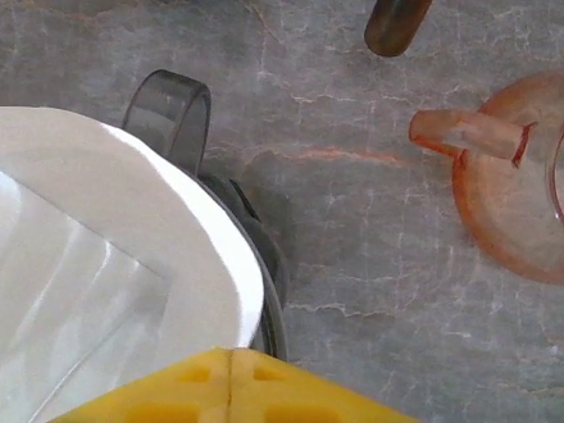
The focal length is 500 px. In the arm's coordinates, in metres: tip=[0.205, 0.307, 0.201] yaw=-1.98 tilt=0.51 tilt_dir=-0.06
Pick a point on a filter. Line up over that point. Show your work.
Filter: at (36, 254)
Going straight down, the gripper lands at: (298, 255)
Gap right in the picture ≈ -0.063 m
Gap up in the picture ≈ 0.017 m
Picture right, in the arm's axes = (cos(yaw), sin(yaw)) = (cos(-1.98), sin(-1.98)) = (-0.398, -0.917)
Picture up, in the arm's axes = (-sin(yaw), cos(yaw)) = (0.917, -0.398)
Move = gap right * picture right + gap up * picture up = -0.063 * (-0.398, -0.917) + 0.017 * (0.917, -0.398) = (0.041, 0.051) m
Target = tip + move = (0.205, 0.307) + (0.041, 0.051) = (0.246, 0.358) m
Distance to move = sqrt(0.041^2 + 0.051^2) = 0.065 m
Already lined up (within 0.02 m)? 0.065 >= 0.02, so no
